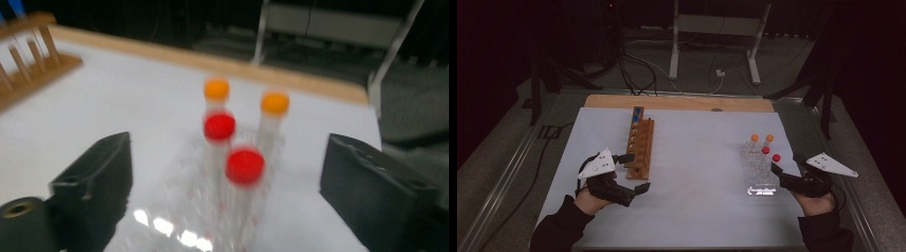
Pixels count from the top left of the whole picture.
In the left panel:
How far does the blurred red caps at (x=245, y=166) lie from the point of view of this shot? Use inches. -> ~5.1 in.
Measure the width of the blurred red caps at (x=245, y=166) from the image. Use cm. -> ~1.9 cm.
